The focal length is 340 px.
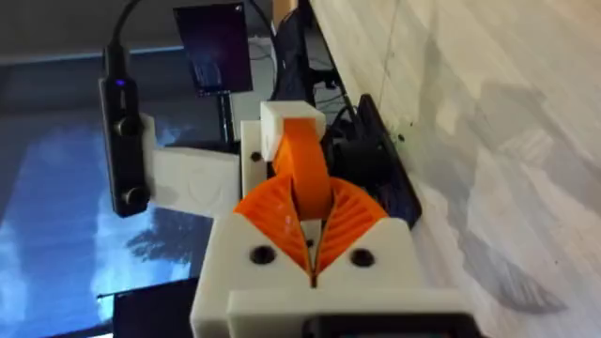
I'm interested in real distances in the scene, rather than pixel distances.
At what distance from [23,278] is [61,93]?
1495mm

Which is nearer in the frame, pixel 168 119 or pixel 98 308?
pixel 98 308

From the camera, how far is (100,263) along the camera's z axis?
7.083ft

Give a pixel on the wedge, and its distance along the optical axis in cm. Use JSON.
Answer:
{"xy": [302, 169], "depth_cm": 18.2}

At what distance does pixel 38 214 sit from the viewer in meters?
2.256

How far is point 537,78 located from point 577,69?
2.7cm

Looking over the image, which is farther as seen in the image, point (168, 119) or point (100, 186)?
point (168, 119)

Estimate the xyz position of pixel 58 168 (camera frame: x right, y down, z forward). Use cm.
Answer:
(-174.8, 3.1, 243.8)

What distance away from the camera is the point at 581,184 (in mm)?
201

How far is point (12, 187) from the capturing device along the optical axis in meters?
2.331

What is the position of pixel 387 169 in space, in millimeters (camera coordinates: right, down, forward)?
(105, 7, 438)

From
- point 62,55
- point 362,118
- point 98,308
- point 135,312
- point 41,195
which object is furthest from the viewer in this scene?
point 62,55

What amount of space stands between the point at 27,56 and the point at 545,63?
151.13 inches

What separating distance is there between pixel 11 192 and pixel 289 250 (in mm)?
2931

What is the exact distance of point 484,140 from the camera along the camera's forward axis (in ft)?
0.911

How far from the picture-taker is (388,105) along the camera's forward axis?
0.444m

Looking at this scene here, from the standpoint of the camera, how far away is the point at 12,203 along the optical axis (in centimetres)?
227.4

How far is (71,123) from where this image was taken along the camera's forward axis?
104.41 inches

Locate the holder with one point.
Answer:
(292, 118)
